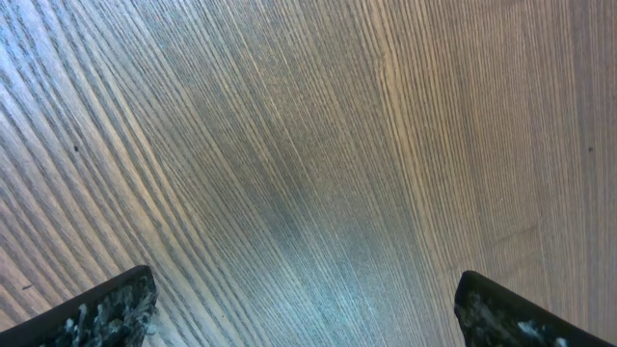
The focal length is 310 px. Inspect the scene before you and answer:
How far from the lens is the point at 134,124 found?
146 millimetres

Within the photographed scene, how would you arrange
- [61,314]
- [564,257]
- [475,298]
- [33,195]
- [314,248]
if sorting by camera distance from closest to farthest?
[61,314]
[475,298]
[33,195]
[314,248]
[564,257]

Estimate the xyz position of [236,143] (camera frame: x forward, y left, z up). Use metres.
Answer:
(0.161, 0.037, 0.016)

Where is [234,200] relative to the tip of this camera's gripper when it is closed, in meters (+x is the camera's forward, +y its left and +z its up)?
(0.075, 0.039, 0.019)

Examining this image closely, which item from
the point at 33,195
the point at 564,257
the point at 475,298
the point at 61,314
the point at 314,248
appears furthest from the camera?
the point at 564,257

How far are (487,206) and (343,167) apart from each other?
0.118 metres

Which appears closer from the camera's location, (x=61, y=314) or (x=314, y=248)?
(x=61, y=314)

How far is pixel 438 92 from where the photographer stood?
184mm

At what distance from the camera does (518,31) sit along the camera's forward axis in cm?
18.7

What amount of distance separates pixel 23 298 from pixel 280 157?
147mm

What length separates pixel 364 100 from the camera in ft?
0.568

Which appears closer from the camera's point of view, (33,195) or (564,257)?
(33,195)

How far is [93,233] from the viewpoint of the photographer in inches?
6.13

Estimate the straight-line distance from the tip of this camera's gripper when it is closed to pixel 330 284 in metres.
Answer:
0.117

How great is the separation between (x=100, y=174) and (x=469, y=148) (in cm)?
21.2

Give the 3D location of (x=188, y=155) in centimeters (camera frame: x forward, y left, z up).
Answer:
(15.7, 6.0, 0.9)

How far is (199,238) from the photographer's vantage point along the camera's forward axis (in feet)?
0.562

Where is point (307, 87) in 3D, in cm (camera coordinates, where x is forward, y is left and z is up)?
(16.2, 0.1, 4.5)

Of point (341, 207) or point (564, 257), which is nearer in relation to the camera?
point (341, 207)

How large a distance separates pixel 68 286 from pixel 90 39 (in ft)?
0.405

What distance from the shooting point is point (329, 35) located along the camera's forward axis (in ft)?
0.517

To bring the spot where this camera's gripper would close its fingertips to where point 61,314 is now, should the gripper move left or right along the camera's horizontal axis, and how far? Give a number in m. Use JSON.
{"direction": "left", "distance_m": 0.049}

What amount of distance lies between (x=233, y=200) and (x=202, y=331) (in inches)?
3.46

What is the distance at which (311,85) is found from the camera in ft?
0.534

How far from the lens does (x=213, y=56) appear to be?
0.480 feet

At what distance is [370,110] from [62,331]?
157 millimetres

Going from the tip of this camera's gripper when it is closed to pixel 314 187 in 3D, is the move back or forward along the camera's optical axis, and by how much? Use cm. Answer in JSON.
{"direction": "forward", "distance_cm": 8.5}
